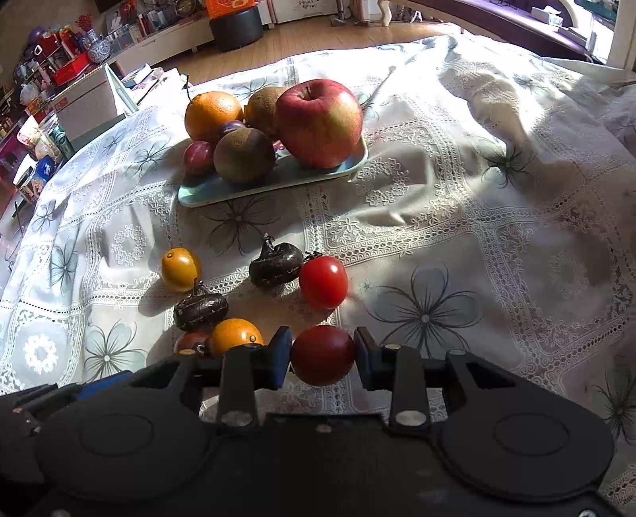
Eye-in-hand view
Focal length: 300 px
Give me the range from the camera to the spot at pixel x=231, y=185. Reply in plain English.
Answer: Looks like 0.269 metres.
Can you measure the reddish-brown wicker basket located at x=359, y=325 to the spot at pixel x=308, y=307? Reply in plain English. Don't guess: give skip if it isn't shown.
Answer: skip
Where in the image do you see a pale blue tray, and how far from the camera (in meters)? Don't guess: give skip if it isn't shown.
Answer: x=274, y=183, 0.253 metres
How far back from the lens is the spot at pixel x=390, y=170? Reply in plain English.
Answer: Roughly 0.251 metres from the viewpoint.
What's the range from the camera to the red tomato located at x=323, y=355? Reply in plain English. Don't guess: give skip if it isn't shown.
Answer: Estimated at 0.123 metres.
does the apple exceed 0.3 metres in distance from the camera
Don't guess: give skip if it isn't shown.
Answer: no
